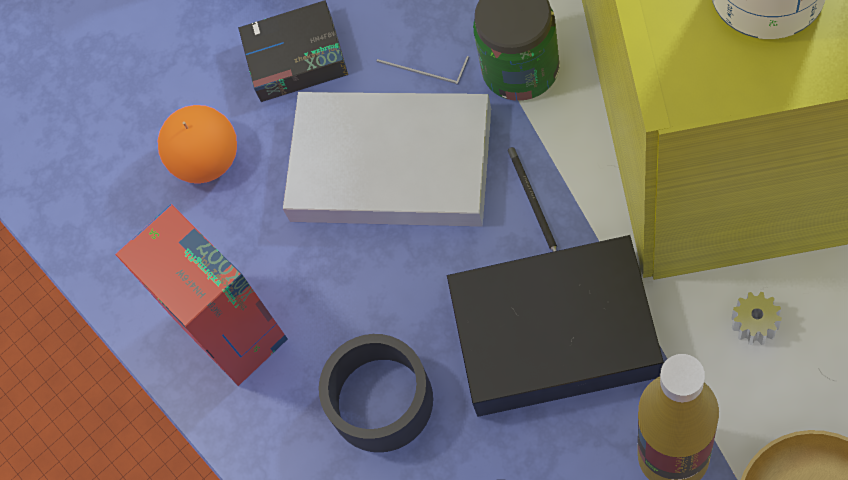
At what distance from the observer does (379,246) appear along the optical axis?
4.246ft

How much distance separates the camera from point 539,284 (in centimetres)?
121.4

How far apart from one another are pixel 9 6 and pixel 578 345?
70.3 cm

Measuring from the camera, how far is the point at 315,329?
1.27m

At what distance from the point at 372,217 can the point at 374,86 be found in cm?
14.6

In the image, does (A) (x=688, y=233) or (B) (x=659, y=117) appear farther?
(A) (x=688, y=233)

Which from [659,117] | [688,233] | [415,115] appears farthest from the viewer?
[415,115]

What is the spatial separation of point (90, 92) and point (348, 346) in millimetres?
406

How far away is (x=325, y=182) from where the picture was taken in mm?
1292

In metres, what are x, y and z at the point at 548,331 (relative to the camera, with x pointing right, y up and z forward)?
(0.106, -0.078, 1.197)

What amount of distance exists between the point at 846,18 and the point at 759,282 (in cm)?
30.4

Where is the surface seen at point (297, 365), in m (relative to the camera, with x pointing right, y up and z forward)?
(-0.113, -0.113, 1.261)

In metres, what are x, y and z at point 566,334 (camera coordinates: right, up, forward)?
(0.121, -0.080, 1.193)

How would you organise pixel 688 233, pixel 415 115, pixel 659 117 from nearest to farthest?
pixel 659 117
pixel 688 233
pixel 415 115

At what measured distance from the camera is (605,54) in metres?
1.21

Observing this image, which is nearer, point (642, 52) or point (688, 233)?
point (642, 52)

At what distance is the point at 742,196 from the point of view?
1104 mm

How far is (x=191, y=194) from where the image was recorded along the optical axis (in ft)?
4.40

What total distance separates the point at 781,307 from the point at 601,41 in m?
0.28

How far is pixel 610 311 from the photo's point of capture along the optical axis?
1.20m

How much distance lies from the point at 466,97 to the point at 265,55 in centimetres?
20.4

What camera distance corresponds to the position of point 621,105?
3.745 feet
